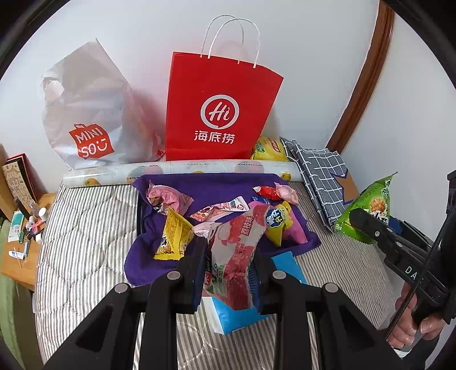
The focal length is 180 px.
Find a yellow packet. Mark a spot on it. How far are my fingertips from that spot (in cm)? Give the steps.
Where the fingertips would meet: at (225, 243), depth: about 13.1 cm
Yellow packet: at (171, 236), depth: about 25.1 cm
Ahead = object depth - fingertip depth = 25.1 - 13.1 = 12.0 cm
Right of the fingertips: about -8.1 cm
Down from the fingertips: about 2.3 cm
Distance = sqrt(ahead^2 + right^2 + down^2) = sqrt(12.0^2 + (-8.1)^2 + 2.3^2) = 14.7 cm
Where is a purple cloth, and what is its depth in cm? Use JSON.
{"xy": [217, 184], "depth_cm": 40.0}
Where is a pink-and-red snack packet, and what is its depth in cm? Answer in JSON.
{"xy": [238, 256], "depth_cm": 9.2}
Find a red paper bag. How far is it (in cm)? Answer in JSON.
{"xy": [219, 110], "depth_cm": 34.3}
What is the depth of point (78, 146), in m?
0.264
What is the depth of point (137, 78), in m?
0.323
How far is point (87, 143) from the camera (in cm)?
27.0
